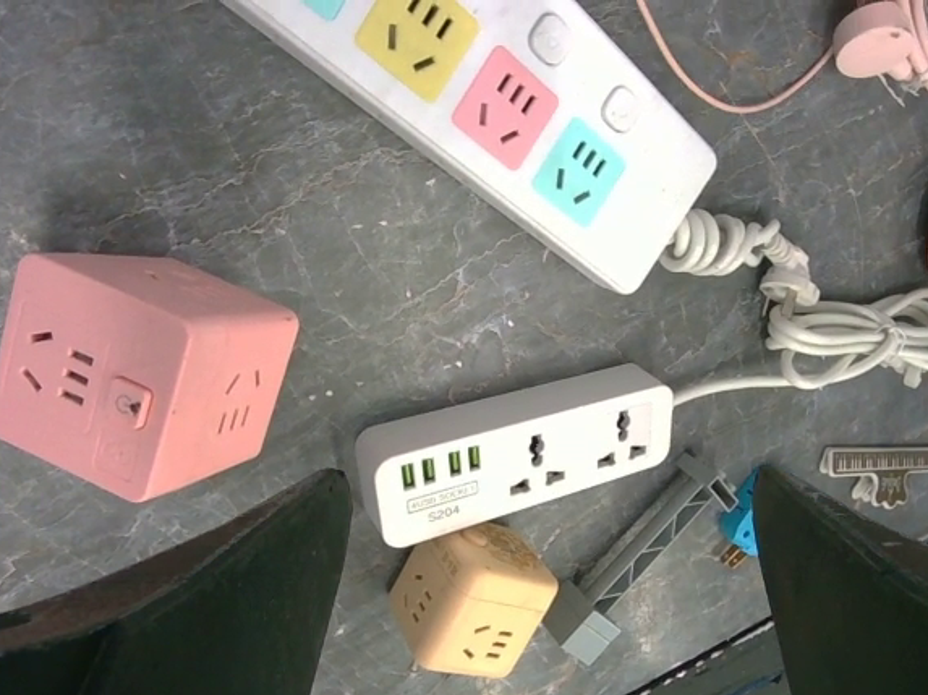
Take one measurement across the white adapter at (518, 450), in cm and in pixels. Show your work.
Actual size ≈ 5.6 cm
Opposite edges: (505, 396), (532, 506)
Size in the image = √((532 - 505)² + (506 - 396)²) = 113 px
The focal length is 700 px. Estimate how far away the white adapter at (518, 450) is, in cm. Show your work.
Distance = focal length · actual size / size in the image = 700 · 5.6 / 113 = 34.7 cm
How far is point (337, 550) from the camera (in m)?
0.141
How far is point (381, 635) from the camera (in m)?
0.370
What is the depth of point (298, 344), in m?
0.292
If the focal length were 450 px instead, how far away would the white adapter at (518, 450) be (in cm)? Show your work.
Distance = focal length · actual size / size in the image = 450 · 5.6 / 113 = 22.3 cm
